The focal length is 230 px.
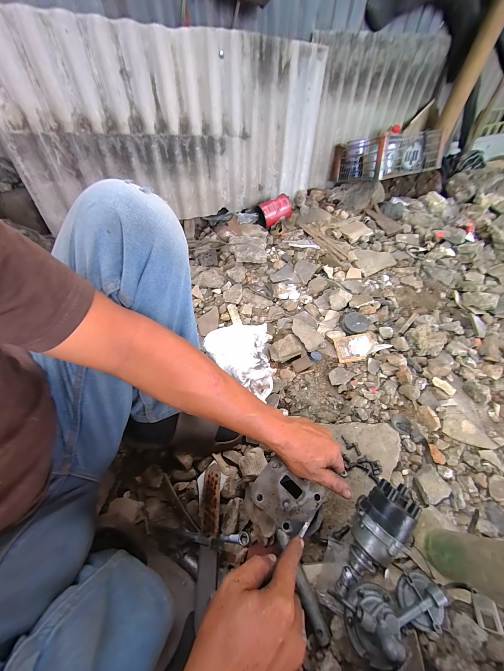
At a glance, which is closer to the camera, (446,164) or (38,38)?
(38,38)

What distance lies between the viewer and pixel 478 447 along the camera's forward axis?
498 millimetres

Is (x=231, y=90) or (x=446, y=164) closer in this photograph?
(x=231, y=90)

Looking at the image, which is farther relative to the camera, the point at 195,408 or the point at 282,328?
the point at 282,328

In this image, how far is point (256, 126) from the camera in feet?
2.844

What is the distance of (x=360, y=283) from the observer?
2.613 ft

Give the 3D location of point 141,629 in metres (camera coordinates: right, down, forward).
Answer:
(-0.120, 0.320, 0.253)

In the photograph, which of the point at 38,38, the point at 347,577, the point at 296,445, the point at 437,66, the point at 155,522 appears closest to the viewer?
the point at 296,445

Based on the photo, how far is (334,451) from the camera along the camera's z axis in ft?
1.093

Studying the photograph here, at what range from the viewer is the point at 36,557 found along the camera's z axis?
0.690ft

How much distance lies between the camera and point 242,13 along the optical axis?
74.1 centimetres

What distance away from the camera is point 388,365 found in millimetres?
606

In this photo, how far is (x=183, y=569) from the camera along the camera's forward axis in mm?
393

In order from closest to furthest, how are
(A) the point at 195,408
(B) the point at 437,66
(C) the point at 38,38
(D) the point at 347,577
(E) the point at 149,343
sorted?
(E) the point at 149,343 < (A) the point at 195,408 < (D) the point at 347,577 < (C) the point at 38,38 < (B) the point at 437,66

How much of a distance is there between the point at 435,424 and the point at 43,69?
4.253 ft

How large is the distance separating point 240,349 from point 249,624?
1.340 ft

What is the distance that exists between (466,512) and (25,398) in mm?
726

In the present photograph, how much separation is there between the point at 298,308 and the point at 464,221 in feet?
2.622

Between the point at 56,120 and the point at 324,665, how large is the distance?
51.30 inches

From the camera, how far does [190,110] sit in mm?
767

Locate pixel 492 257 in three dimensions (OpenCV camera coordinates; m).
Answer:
(0.873, -0.285, 0.843)

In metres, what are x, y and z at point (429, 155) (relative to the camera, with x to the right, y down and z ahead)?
(0.775, -0.785, 1.015)

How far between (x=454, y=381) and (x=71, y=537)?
0.790 metres
